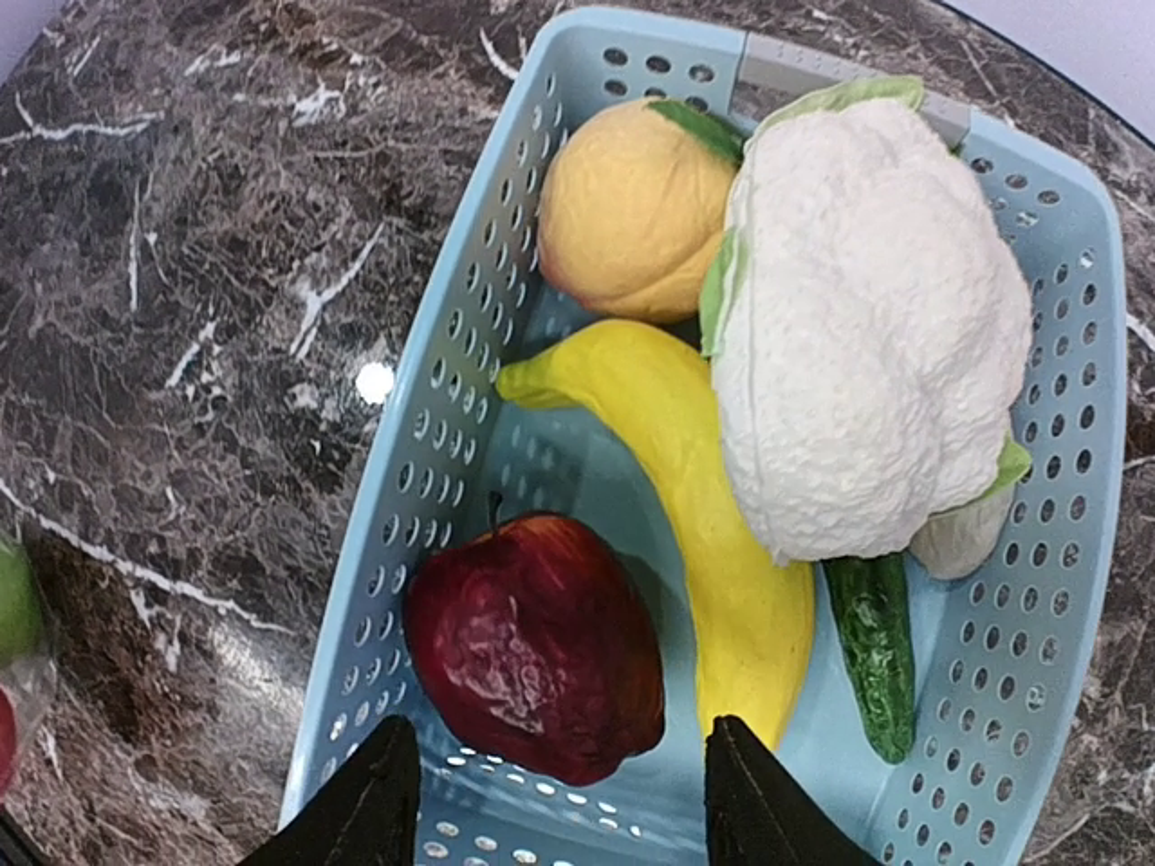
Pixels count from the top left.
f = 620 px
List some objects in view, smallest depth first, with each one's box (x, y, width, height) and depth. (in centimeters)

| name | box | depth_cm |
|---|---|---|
| white cauliflower | [713, 99, 319, 462] | 9.4 |
| red apple | [404, 498, 260, 287] | 14.9 |
| yellow banana | [496, 319, 320, 428] | 15.5 |
| light blue plastic basket | [282, 9, 842, 857] | 16.1 |
| green cucumber | [823, 554, 92, 211] | 18.4 |

